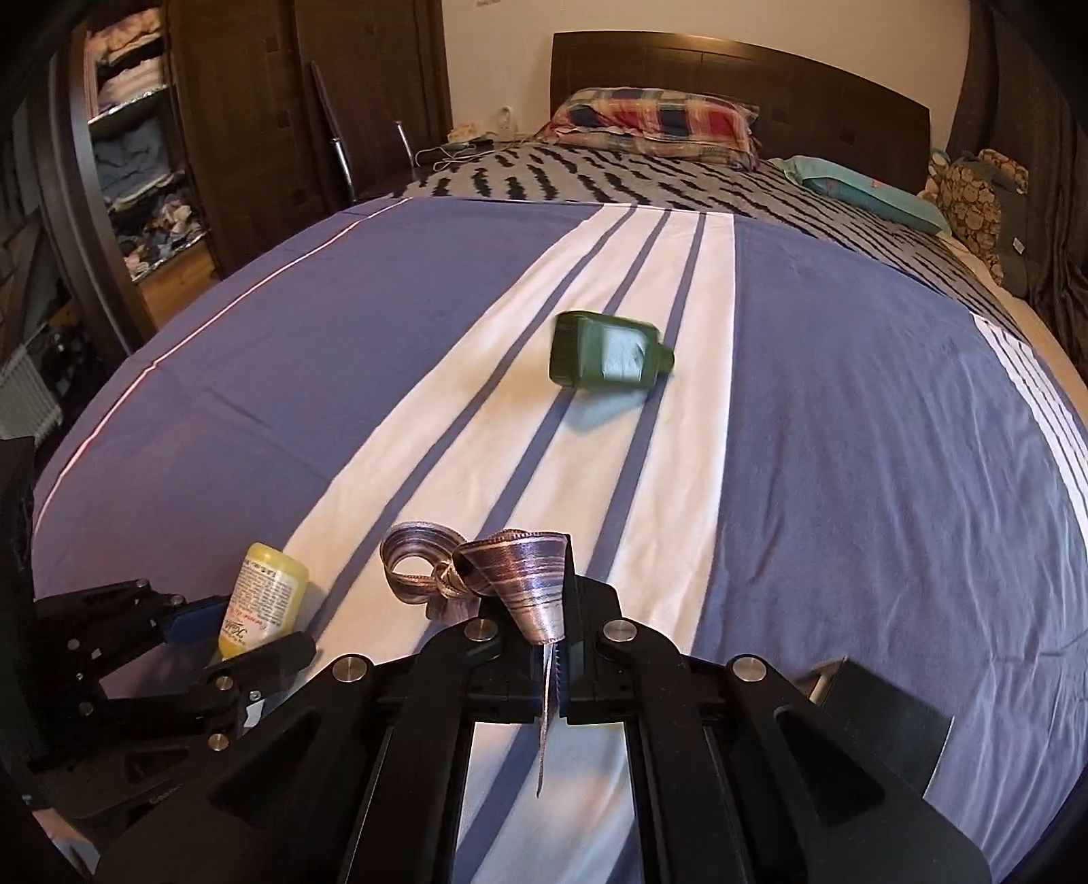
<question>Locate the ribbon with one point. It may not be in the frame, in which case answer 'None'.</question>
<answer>[523, 579]</answer>
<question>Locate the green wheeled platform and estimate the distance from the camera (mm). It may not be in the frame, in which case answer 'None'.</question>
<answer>None</answer>
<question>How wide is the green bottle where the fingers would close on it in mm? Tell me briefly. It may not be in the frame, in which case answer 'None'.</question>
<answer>It's about 40 millimetres across.</answer>
